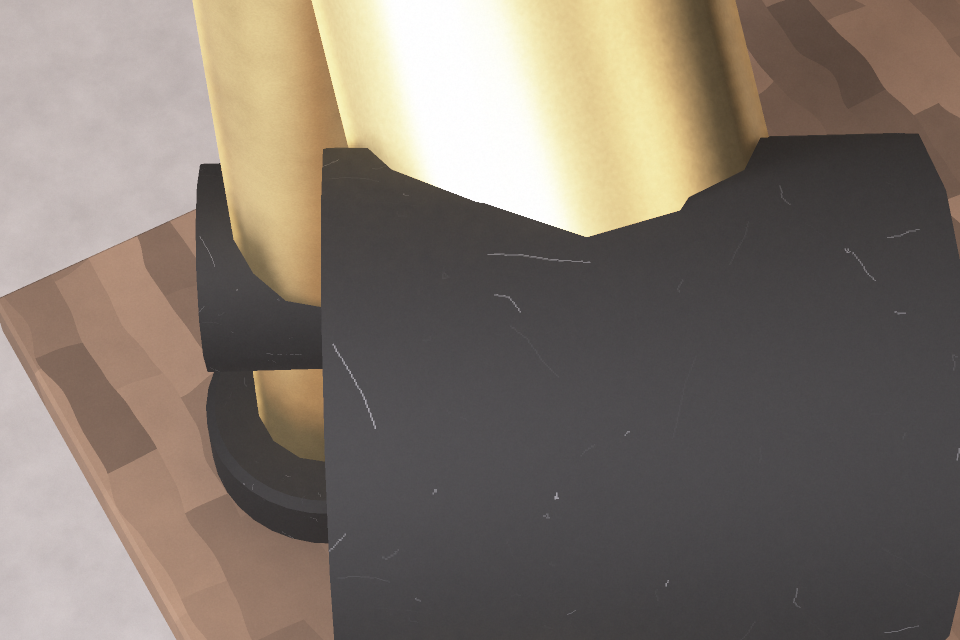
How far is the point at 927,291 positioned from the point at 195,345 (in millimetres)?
729

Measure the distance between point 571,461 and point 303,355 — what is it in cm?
55.2

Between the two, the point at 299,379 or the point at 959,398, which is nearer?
the point at 959,398

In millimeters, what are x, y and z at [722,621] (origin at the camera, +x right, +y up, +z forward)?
(35, -43, 318)

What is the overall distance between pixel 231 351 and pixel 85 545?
1.169 metres

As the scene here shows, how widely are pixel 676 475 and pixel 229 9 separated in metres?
0.392

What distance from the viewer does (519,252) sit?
1.016ft

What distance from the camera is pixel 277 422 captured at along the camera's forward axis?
0.927 meters

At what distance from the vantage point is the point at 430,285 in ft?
1.005

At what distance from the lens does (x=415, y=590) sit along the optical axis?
0.310 metres

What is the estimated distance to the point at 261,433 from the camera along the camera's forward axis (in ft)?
3.103

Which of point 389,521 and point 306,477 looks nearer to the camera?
point 389,521

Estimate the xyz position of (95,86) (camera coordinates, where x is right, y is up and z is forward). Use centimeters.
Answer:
(-38.9, 23.6, 225.3)

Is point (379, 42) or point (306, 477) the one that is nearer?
point (379, 42)

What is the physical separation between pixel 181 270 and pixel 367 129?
2.347 ft

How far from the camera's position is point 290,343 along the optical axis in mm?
843

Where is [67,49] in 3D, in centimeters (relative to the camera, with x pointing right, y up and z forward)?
(-42.2, 27.7, 227.8)

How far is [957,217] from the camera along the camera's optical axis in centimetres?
105.5

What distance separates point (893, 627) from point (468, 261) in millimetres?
81

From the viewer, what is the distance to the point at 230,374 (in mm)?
962

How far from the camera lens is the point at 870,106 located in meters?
1.091
